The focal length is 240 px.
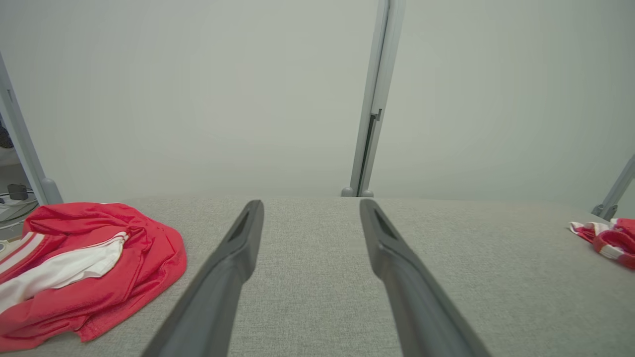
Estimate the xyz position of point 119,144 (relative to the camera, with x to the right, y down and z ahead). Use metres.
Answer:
(-0.588, -0.134, 0.706)

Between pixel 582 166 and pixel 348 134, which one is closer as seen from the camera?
pixel 348 134

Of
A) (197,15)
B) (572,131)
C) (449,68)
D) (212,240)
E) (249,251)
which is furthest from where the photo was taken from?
(572,131)

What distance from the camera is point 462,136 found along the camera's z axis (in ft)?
2.499

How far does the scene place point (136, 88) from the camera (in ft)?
2.109

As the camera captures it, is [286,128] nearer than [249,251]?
No

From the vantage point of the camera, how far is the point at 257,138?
28.91 inches

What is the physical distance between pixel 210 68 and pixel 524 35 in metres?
0.857

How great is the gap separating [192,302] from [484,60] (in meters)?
0.873

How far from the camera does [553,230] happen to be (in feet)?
1.421

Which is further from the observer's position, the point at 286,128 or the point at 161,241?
the point at 286,128

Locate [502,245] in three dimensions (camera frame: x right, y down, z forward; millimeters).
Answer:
(284, 86, 366)

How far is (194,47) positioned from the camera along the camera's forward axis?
2.013 ft

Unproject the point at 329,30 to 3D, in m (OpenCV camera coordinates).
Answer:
(0.030, -0.412, 0.622)

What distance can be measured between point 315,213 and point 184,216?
0.216m

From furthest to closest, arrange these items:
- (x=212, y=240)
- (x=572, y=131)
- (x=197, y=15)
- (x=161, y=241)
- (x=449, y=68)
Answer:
(x=572, y=131) > (x=449, y=68) > (x=197, y=15) > (x=212, y=240) > (x=161, y=241)

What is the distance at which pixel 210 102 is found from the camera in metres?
0.678

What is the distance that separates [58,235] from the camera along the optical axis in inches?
11.93

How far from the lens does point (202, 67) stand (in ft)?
2.089

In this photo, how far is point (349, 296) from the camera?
263 millimetres

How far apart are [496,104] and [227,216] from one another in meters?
0.818

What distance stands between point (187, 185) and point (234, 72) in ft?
1.258

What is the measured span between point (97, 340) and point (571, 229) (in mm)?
713
